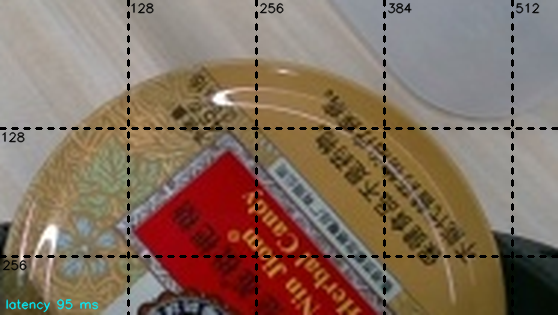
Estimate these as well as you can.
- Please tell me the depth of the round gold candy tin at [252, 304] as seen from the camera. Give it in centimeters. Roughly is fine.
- 8 centimeters
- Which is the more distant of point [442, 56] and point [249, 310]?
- point [442, 56]
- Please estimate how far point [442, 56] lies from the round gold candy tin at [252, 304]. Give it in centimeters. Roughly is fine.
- 12 centimeters
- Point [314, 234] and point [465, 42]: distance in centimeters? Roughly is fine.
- 12 centimeters
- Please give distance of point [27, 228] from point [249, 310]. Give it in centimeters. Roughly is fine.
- 3 centimeters
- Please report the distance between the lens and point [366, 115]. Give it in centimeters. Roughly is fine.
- 9 centimeters
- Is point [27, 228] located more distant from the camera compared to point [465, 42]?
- no
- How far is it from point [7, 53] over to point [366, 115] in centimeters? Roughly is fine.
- 12 centimeters
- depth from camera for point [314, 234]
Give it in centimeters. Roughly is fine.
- 8 centimeters
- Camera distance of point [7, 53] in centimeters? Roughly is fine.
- 17 centimeters
